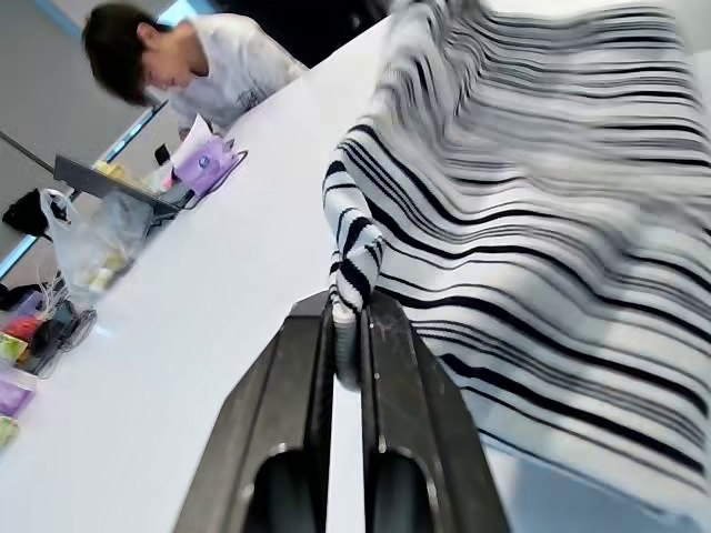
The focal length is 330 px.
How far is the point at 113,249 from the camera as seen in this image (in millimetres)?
738

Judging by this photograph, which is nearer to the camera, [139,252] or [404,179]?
[404,179]

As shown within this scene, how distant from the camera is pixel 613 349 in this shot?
0.108m

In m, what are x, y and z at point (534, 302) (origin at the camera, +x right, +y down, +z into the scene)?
(0.058, 0.006, 0.110)

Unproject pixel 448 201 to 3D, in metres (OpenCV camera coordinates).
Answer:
(0.039, -0.036, 0.144)

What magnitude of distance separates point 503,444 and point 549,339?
0.037 metres

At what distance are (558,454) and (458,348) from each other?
0.041m

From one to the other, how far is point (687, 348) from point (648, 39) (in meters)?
0.175

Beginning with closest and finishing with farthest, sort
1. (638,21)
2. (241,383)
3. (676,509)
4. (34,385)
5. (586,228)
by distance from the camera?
(241,383) → (676,509) → (586,228) → (638,21) → (34,385)

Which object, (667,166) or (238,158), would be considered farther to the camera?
(238,158)

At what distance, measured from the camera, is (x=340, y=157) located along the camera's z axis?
0.395 ft

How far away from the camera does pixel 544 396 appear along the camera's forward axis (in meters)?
0.105

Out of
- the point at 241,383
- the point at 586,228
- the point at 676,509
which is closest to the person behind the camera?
the point at 241,383

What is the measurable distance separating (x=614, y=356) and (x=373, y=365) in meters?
0.089

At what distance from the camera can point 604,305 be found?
11.5 cm

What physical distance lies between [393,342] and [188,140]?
844 millimetres

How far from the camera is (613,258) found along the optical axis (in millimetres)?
119

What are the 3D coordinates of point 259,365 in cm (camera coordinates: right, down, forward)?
(-1.9, 1.6, 6.6)

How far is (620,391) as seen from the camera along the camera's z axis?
0.333 ft

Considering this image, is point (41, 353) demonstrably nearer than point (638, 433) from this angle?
No

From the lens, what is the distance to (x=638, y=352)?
10.5cm

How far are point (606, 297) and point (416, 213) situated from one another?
73 mm

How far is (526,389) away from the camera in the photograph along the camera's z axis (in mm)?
107
